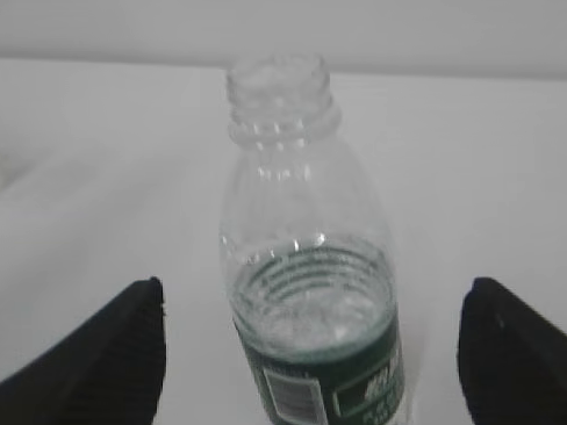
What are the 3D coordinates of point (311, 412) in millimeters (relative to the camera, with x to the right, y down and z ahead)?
(10, 68, 199)

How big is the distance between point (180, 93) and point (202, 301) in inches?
11.17

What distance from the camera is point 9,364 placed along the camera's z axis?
0.31 meters

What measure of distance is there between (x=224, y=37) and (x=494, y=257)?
36.6 cm

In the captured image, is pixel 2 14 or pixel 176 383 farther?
pixel 2 14

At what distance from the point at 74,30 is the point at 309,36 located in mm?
269

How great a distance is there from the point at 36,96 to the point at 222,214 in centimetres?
32.2

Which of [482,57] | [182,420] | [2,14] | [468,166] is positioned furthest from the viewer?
[2,14]

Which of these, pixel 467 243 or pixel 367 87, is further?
pixel 367 87

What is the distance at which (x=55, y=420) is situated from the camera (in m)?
0.07

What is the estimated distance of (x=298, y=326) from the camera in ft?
0.57

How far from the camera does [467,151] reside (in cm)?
38.9

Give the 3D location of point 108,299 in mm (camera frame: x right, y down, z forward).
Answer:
(-99, 49, 335)

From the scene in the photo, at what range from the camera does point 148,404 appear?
0.11m

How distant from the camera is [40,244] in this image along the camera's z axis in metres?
0.39

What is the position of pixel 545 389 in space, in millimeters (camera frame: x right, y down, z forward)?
(38, 26, 83)

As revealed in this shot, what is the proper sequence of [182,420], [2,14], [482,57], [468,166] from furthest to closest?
[2,14], [482,57], [468,166], [182,420]

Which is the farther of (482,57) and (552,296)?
(482,57)

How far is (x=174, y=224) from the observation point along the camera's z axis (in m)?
0.38

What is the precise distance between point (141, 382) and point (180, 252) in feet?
0.83

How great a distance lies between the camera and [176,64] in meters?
0.61

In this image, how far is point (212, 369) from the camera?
11.10 inches

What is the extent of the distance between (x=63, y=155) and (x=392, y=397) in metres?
0.37
